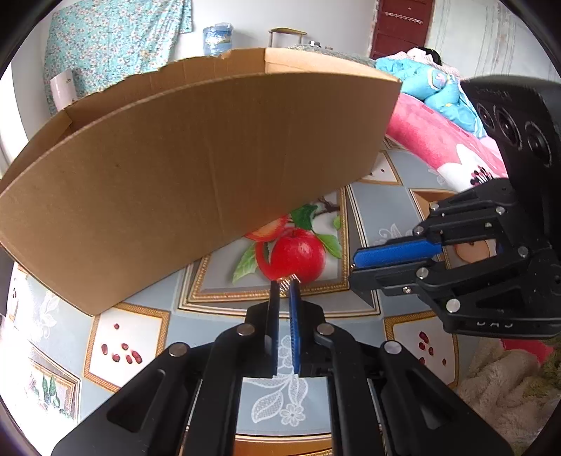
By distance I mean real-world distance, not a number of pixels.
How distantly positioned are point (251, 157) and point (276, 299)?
75 mm

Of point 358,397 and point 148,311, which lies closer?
point 358,397

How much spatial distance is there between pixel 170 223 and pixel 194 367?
3.04 inches

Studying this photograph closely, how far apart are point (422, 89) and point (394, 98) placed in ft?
2.17

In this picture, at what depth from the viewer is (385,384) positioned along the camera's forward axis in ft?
0.18

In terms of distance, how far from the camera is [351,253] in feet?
0.53

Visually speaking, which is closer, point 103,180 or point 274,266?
point 103,180

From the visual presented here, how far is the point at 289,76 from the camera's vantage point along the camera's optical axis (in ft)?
0.27

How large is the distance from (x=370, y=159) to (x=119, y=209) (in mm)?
211

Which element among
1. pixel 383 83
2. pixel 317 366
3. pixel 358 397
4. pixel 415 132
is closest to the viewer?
pixel 358 397

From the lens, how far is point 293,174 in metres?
0.14

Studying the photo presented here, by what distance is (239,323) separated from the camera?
126 mm

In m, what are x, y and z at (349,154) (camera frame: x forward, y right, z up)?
(0.166, 0.057, 0.068)

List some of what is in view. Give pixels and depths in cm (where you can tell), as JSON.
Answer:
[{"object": "patterned floor cloth", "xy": [133, 309], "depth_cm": 12.3}, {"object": "small gold pendant", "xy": [288, 280]}]

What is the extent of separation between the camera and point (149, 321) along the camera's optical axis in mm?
120

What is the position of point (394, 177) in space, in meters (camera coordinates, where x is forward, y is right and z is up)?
(0.222, 0.134, 0.068)

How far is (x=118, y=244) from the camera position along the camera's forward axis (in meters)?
0.09

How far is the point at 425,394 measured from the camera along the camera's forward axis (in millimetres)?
43
